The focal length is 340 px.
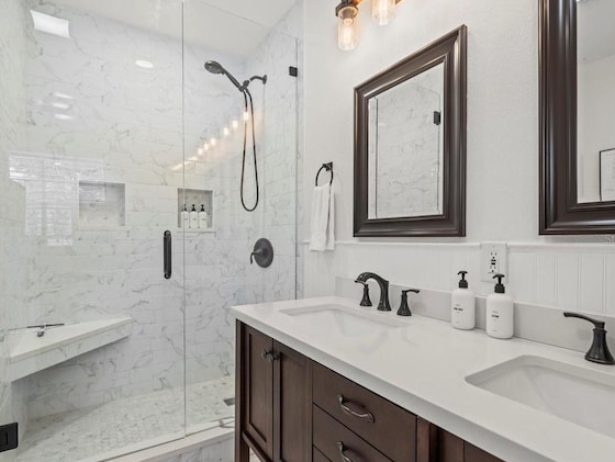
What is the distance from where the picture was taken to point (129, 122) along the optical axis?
239cm

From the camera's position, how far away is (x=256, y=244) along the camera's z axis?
100 inches

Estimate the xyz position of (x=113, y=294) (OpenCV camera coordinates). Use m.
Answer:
(-1.31, 0.43, 2.30)

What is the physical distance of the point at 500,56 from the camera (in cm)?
109

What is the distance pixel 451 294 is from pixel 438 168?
18.6 inches

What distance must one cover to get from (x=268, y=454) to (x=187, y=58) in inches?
101

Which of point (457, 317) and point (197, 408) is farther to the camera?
point (197, 408)

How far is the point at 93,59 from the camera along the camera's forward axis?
2282 mm

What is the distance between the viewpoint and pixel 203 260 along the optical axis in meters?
2.58

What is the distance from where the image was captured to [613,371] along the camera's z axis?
726mm

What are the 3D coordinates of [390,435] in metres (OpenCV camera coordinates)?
(0.17, 0.42, 0.69)

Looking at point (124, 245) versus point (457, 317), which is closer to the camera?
point (457, 317)

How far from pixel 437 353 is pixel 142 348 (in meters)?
2.19

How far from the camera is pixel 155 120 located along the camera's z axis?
246cm

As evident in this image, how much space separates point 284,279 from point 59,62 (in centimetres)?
196

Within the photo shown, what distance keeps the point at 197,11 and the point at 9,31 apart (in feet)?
3.42

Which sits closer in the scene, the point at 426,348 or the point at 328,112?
the point at 426,348

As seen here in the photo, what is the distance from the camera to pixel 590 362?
78cm

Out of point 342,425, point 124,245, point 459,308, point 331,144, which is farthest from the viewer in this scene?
point 124,245

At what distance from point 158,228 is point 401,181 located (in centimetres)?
174

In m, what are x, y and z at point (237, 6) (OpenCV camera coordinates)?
(-0.46, -1.48, 2.29)

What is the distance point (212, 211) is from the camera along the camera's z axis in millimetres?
2601

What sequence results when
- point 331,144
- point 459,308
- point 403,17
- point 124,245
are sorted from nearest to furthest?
point 459,308
point 403,17
point 331,144
point 124,245
